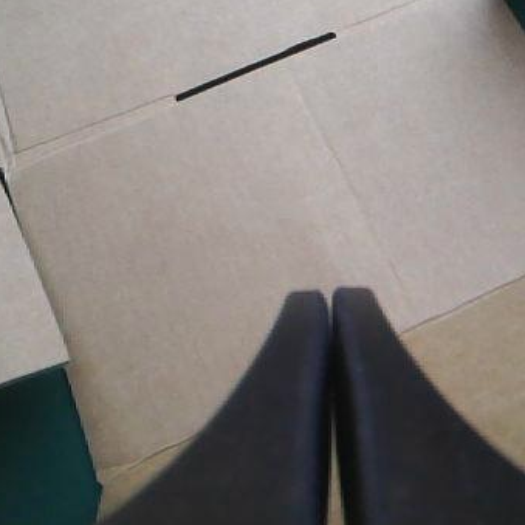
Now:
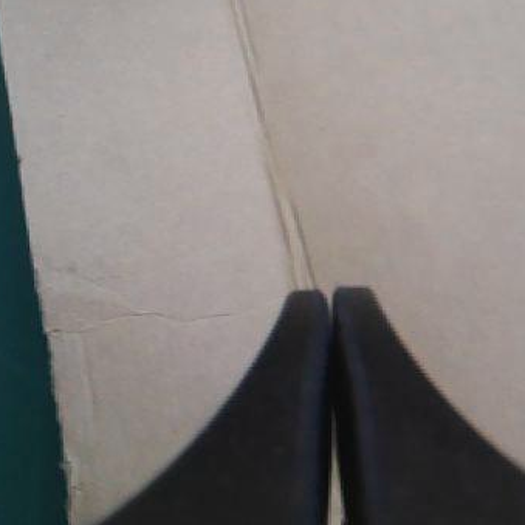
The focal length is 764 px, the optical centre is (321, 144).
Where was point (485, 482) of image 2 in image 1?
on the gripper
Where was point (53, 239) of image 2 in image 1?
out of view
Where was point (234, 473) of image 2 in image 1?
on the gripper
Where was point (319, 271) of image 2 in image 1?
out of view
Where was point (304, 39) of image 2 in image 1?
out of view
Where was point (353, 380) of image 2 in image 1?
on the gripper
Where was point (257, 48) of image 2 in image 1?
out of view
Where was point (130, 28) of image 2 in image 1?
out of view
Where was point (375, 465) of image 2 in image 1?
on the gripper
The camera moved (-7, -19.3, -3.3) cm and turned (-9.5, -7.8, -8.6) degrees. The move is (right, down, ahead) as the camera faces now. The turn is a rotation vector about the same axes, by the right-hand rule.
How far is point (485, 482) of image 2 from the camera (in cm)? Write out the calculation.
Match in image 1: it moves with the camera, so can't triangulate
Estimated depth ~ 6.8 cm
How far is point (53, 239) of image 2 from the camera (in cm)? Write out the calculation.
Match in image 1: out of view, so can't triangulate
Estimated depth ~ 33.9 cm
